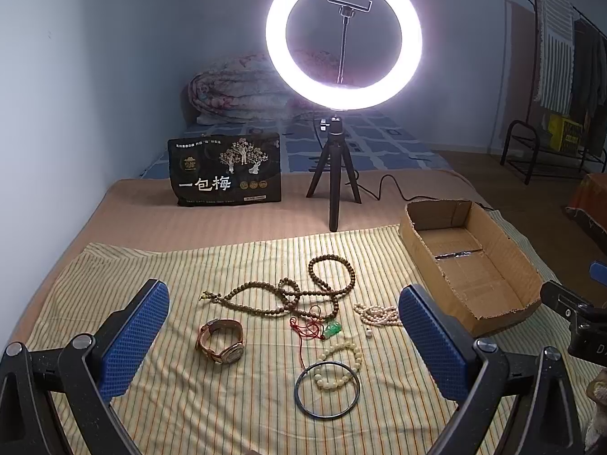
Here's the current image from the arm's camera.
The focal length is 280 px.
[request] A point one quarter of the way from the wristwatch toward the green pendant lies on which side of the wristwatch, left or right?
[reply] right
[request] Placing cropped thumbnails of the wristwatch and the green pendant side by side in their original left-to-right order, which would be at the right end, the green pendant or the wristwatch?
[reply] the green pendant
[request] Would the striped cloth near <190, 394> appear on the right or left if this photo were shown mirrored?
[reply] right
